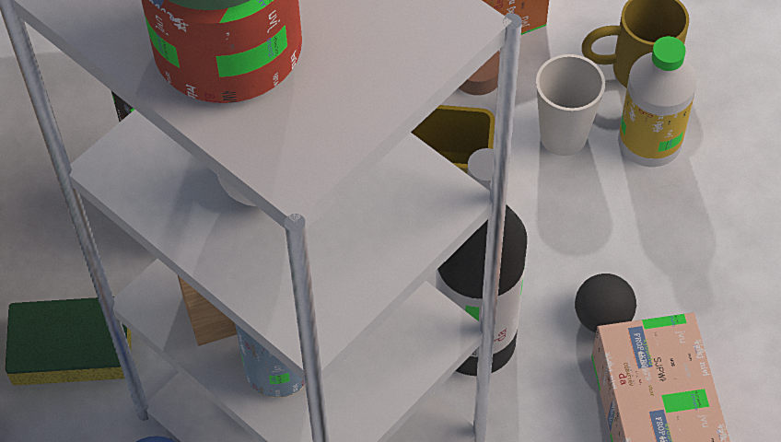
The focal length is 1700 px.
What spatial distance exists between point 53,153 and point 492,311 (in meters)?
0.36

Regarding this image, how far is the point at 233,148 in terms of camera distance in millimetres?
961

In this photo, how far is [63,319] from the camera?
1562 mm

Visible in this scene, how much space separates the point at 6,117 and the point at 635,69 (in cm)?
63.1

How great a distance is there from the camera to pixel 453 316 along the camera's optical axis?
1352 millimetres

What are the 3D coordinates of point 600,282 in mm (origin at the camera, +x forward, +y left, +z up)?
(1549, -191, -56)

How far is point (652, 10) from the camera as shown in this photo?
1.71 metres

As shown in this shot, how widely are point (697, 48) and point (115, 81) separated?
2.969 feet

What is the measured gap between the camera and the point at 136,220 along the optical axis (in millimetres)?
1169

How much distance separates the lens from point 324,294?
1138mm

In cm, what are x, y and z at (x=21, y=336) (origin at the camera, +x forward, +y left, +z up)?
(155.4, 33.8, -10.6)

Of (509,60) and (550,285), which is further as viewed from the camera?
(550,285)

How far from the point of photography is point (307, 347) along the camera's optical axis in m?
1.05

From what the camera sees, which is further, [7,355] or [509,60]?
[7,355]

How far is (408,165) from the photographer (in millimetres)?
1189

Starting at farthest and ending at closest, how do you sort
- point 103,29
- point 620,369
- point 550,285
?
point 550,285 → point 620,369 → point 103,29

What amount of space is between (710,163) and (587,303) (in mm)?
231
